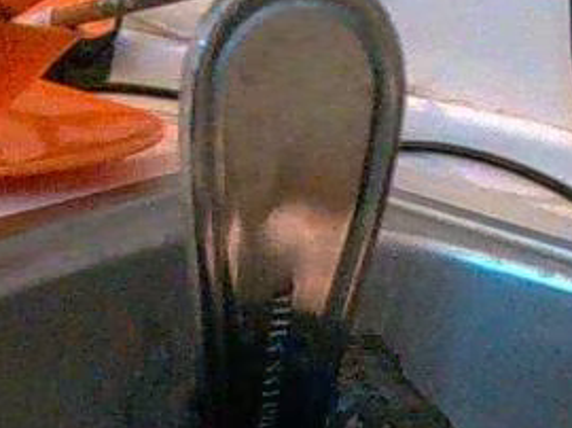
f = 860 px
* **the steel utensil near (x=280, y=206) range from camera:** 3.5 inches.
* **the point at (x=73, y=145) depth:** 13.7 inches.
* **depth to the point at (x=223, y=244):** 3.4 inches.
